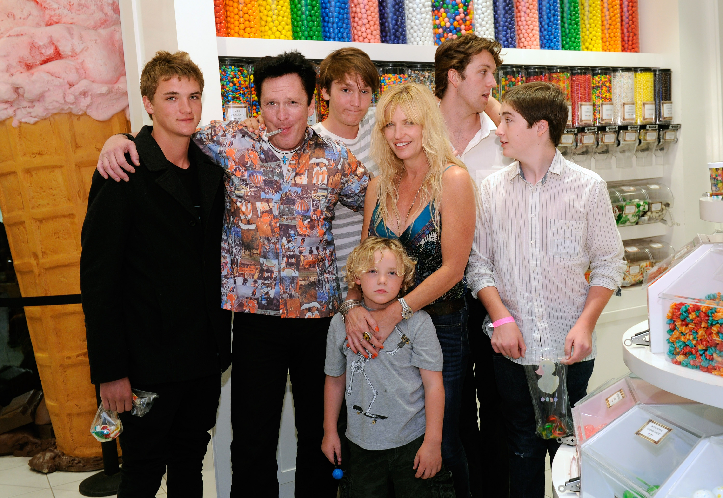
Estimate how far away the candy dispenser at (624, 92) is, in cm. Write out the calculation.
Opposite edges: (622, 67), (624, 124)
Physical size ≈ 34.2 cm
Size in the image = √((624 − 622)² + (124 − 67)²) = 57 px
Focal length ≈ 560 px
Depth = focal length × physical size / size in the image = 560 × 34.2 / 57 = 336.0 cm
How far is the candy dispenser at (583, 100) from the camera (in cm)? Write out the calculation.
Opposite edges: (580, 67), (583, 126)
Physical size ≈ 34.1 cm
Size in the image = √((583 − 580)² + (126 − 67)²) = 59 px
Depth = focal length × physical size / size in the image = 560 × 34.1 / 59 = 323.7 cm
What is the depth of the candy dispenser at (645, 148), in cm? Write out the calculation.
Opposite edges: (650, 124), (642, 166)
Physical size ≈ 26.6 cm
Size in the image = √((650 − 642)² + (166 − 124)²) = 43 px
Depth = focal length × physical size / size in the image = 560 × 26.6 / 43 = 346.4 cm
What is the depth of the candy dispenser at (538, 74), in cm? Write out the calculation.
Opposite edges: (524, 74), (548, 74)
Physical size ≈ 13.3 cm
Size in the image = 548 − 524 = 24 px
Depth = focal length × physical size / size in the image = 560 × 13.3 / 24 = 310.3 cm
